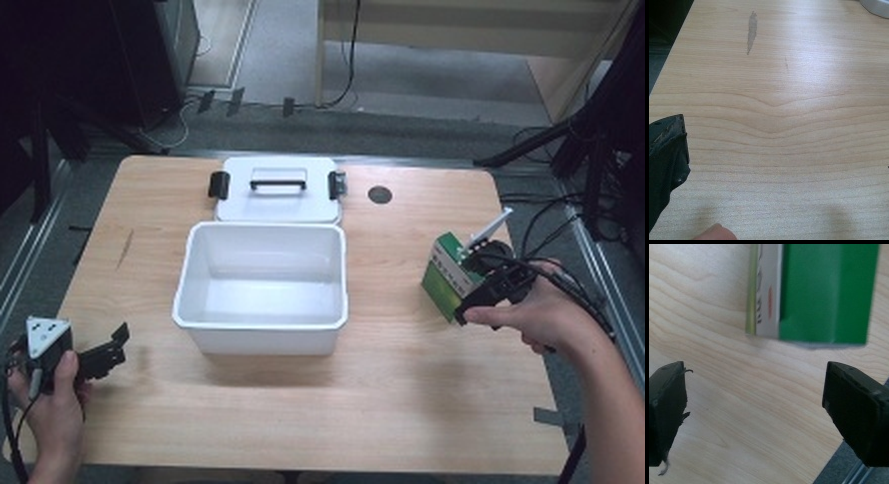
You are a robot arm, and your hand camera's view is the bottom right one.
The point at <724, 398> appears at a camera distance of 205 millimetres.
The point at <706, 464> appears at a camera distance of 212 millimetres.
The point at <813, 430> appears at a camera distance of 229 millimetres.
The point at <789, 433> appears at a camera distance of 224 millimetres.
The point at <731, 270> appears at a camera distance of 188 millimetres.
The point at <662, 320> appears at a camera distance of 183 millimetres.
